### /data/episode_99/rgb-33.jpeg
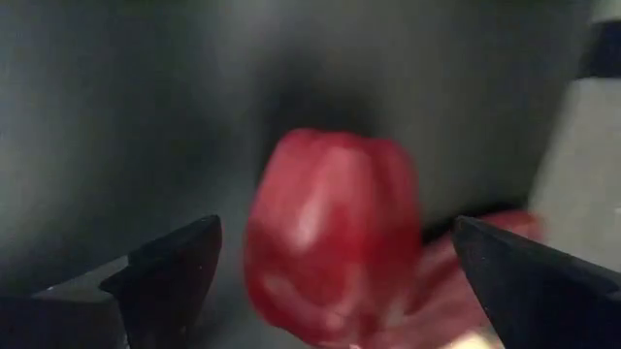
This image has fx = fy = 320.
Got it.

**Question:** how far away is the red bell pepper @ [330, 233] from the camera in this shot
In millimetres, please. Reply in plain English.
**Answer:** 107 mm, roughly.

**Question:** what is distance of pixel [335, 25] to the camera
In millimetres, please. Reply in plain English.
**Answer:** 140 mm, roughly.

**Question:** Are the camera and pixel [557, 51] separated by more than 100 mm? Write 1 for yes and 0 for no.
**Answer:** 1

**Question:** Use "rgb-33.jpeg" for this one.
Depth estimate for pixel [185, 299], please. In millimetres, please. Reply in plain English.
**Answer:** It's 82 mm away.

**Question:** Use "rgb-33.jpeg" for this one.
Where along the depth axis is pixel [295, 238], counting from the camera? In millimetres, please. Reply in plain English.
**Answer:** Approximately 110 mm.

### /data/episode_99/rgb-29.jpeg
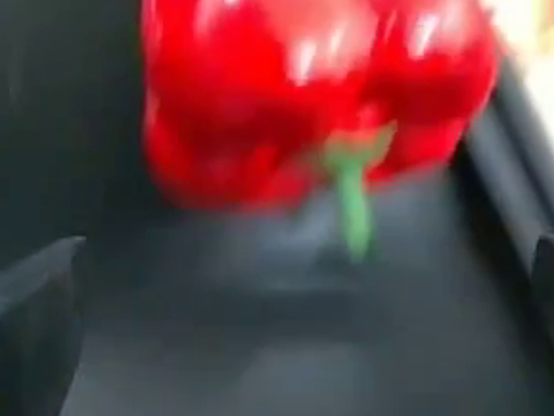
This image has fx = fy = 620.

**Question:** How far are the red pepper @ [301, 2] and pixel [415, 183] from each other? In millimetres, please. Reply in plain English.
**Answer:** 83 mm or so.

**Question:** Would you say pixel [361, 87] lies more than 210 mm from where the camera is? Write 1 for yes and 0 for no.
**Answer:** 0

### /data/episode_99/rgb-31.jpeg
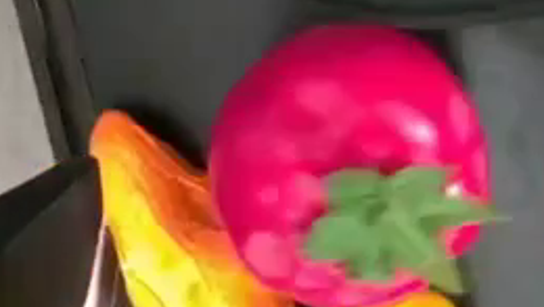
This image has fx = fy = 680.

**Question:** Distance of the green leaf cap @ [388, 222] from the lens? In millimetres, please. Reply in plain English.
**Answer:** Depth: 149 mm.

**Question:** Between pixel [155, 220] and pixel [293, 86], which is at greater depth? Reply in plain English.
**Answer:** My answer is pixel [155, 220].

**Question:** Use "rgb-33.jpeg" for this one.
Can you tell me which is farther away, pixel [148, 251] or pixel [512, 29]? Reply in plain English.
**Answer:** Pixel [512, 29] is more distant.

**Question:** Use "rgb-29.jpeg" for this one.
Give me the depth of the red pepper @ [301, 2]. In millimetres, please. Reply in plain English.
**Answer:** Looks like 101 mm.

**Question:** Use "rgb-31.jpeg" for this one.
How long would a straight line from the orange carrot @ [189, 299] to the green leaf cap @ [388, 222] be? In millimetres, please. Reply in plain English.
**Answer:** That's roughly 79 mm.

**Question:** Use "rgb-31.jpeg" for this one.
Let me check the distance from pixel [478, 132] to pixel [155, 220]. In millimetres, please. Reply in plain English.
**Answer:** About 96 mm apart.

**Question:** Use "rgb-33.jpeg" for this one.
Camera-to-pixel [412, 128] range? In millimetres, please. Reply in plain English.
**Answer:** It's roughly 160 mm from the lens.

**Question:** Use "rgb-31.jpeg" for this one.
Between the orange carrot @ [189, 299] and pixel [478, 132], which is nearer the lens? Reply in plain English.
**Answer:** That's pixel [478, 132].

